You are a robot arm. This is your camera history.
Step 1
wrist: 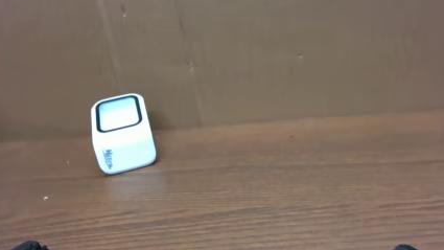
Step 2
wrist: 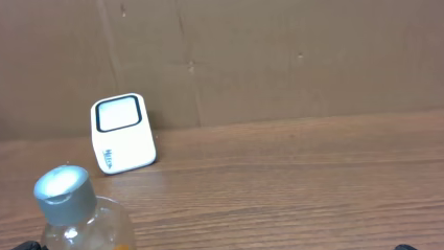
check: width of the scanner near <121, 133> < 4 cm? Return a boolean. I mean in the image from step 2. false
